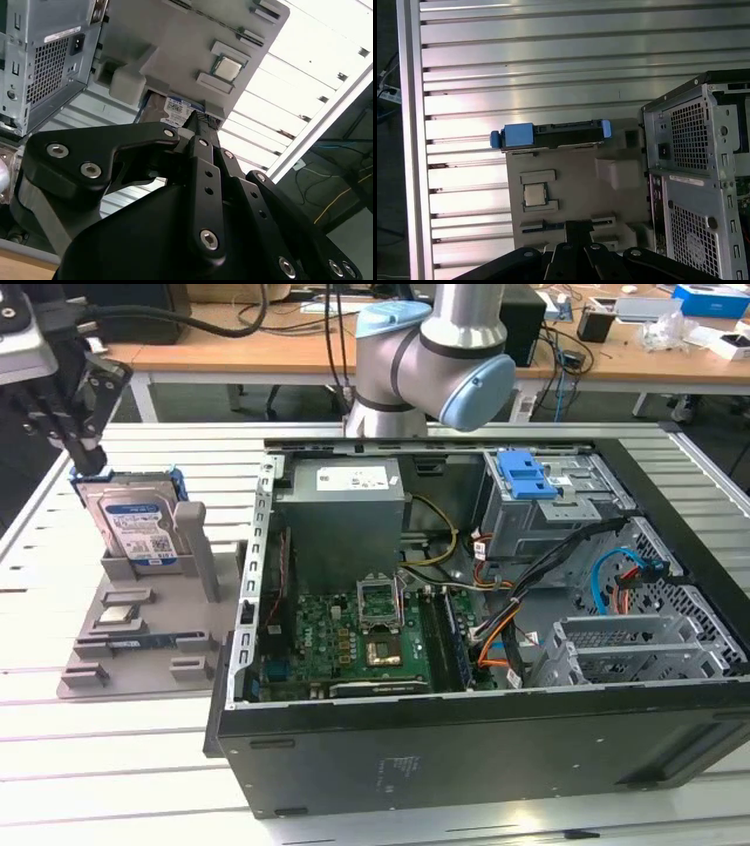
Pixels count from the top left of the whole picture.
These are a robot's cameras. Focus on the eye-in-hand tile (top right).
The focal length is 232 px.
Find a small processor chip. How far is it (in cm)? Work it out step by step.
Location: (533, 195)
Edges: (524, 195), (547, 193)
Size in the image = √((547 - 524)² + (195 - 193)²) = 23 px
True size ≈ 3.5 cm
Depth = focal length × true size / size in the image = 232 × 3.5 / 23 = 35.3 cm
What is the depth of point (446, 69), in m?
0.382
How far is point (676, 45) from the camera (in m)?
0.392
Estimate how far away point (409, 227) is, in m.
0.367
